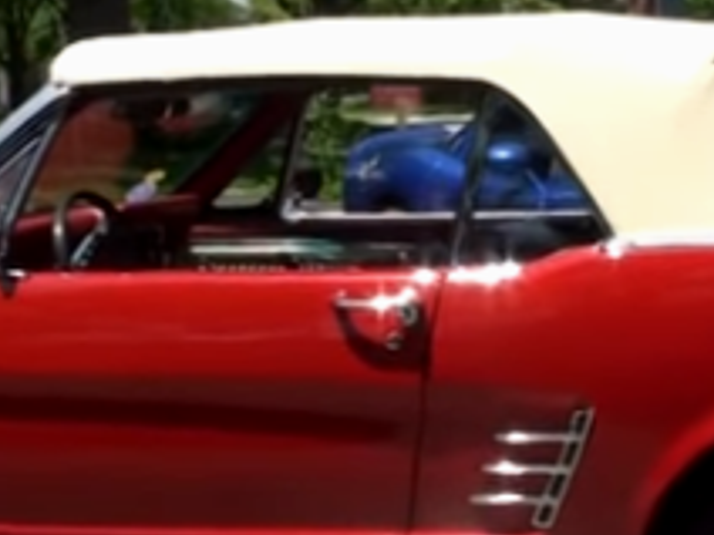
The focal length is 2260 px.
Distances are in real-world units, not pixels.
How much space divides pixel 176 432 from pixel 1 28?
60.7 meters

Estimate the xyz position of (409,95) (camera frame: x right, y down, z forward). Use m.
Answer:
(0.12, -0.39, 5.11)

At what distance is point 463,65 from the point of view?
16.3 feet

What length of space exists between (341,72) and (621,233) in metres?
0.77

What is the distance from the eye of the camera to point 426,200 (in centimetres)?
596

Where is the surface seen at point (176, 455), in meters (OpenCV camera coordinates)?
(-0.39, 0.41, 4.88)

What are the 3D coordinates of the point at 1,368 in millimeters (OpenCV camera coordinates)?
(-782, 222, 4958)

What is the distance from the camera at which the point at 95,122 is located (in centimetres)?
525

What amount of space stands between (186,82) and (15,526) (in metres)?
1.08

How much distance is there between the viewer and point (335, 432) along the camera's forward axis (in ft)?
15.7

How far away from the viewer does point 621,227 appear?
15.6ft

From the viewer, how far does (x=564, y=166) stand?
487 centimetres

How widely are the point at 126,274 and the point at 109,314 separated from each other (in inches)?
5.0

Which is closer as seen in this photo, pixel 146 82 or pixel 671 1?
pixel 146 82

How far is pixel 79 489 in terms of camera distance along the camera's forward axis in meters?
4.96

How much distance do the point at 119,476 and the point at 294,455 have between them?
407 millimetres

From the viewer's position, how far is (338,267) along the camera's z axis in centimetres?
495

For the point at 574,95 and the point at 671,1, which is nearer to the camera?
the point at 574,95

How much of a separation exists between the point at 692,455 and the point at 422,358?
586 millimetres

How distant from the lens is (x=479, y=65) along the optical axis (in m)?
4.96
